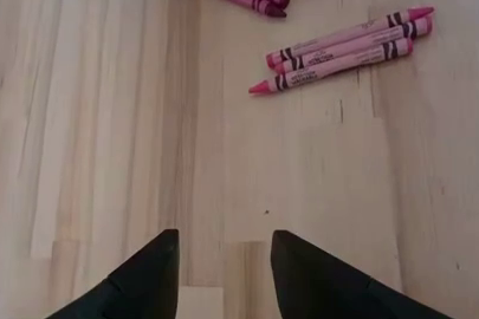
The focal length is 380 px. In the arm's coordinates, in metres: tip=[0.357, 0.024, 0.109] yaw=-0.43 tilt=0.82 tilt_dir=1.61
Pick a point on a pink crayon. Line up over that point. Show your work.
Pink crayon: at (410, 14)
Spot straight below the gripper: (305, 285)
Error right in the picture ~ 0.074 m
Error up in the picture ~ 0.138 m
Picture right, in the arm's axes = (cos(yaw), sin(yaw)) = (cos(-0.43), sin(-0.43)) = (0.909, -0.417)
Picture up, in the arm's axes = (-sin(yaw), cos(yaw)) = (0.417, 0.909)
Move = error right * picture right + error up * picture up = 0.074 * (0.909, -0.417) + 0.138 * (0.417, 0.909) = (0.125, 0.095) m
Target = tip + move = (0.357, 0.024) + (0.125, 0.095) = (0.482, 0.119) m
Distance to move = sqrt(0.125**2 + 0.095**2) = 0.157 m
Lined up before moving (within 0.02 m)? 0.157 >= 0.02, so no
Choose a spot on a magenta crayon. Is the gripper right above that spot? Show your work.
Magenta crayon: at (387, 51)
Spot straight below the gripper: (305, 285)
Error right in the picture ~ 0.059 m
Error up in the picture ~ 0.121 m
Picture right, in the arm's axes = (cos(yaw), sin(yaw)) = (cos(-0.43), sin(-0.43)) = (0.909, -0.417)
Picture up, in the arm's axes = (-sin(yaw), cos(yaw)) = (0.417, 0.909)
Move = error right * picture right + error up * picture up = 0.059 * (0.909, -0.417) + 0.121 * (0.417, 0.909) = (0.104, 0.085) m
Target = tip + move = (0.357, 0.024) + (0.104, 0.085) = (0.461, 0.109) m
Distance to move = sqrt(0.104**2 + 0.085**2) = 0.134 m
Lined up (within 0.02 m)? 0.134 >= 0.02, so no
